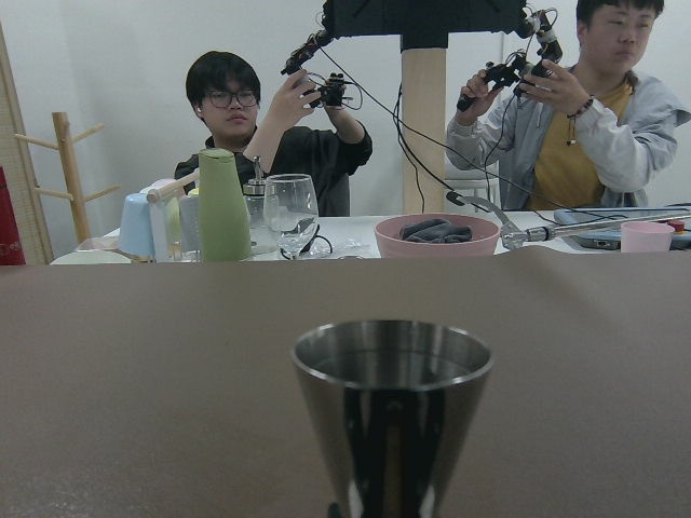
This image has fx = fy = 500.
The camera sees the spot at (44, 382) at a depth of 14.7in.
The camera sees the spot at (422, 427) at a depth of 5.5in.
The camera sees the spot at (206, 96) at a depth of 49.5in.
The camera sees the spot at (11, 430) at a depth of 12.5in.
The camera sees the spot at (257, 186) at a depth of 32.5in.
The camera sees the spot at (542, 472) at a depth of 10.6in.
